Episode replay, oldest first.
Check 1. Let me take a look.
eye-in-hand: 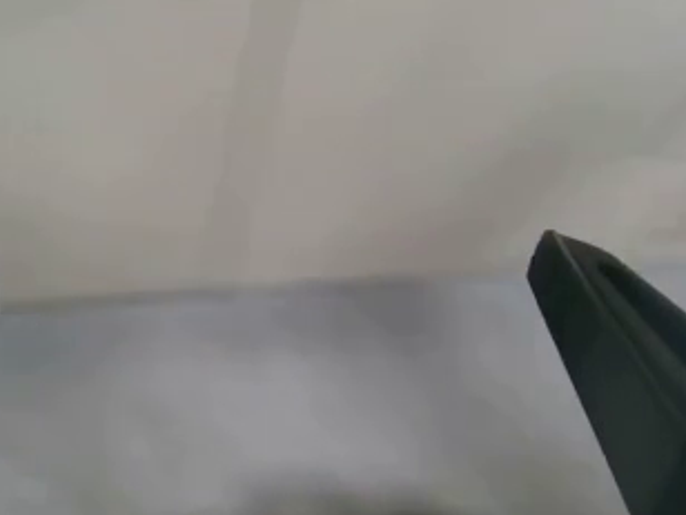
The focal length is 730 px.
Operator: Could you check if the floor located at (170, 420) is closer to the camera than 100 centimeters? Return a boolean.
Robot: true
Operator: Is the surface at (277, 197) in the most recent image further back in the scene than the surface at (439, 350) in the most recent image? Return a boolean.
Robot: false
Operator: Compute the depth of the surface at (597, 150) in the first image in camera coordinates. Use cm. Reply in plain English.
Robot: 72.8 centimeters or so.
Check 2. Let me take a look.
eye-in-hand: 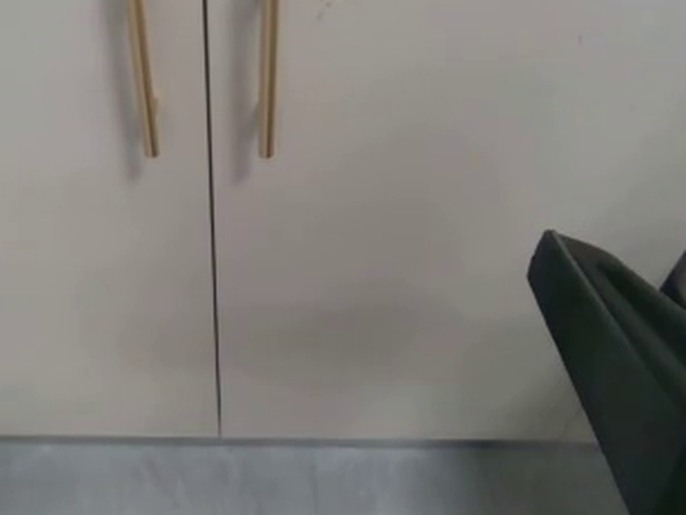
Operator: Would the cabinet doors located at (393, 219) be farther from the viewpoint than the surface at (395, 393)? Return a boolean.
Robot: false
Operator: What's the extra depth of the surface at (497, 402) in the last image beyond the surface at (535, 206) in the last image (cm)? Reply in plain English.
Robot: 22.1 centimeters, approximately.
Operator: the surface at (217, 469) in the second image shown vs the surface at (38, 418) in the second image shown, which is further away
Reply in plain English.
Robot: The surface at (217, 469) in the second image shown is further.
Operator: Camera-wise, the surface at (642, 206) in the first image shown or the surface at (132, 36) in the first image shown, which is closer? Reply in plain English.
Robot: The surface at (132, 36) in the first image shown, I think.
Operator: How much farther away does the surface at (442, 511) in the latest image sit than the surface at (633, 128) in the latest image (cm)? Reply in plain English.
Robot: Around 36.2 centimeters deeper.
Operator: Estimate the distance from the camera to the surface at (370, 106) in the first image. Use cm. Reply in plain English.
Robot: Depth: 58.6 centimeters.
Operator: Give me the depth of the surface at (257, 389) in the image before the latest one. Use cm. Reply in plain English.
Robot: That's 86.7 centimeters.
